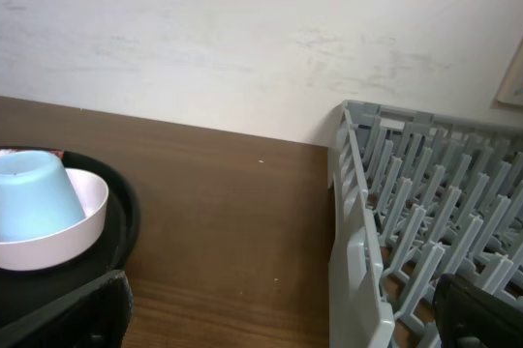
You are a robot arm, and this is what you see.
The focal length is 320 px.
To align with the gripper, the blue cup located at x=34, y=208 must be shifted in the image frame to the right.
The gripper is, relative to the white bowl located at x=34, y=254 in this image, on the right.
